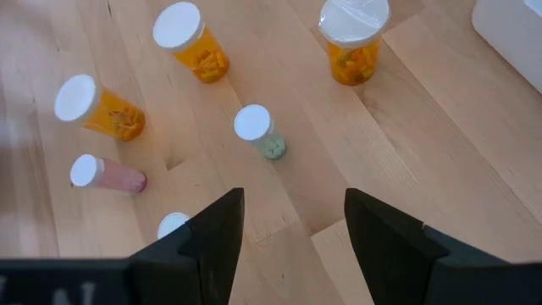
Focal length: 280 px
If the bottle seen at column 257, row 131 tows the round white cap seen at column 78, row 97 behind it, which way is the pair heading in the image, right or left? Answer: right
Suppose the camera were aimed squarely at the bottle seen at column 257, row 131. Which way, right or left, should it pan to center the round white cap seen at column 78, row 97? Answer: left
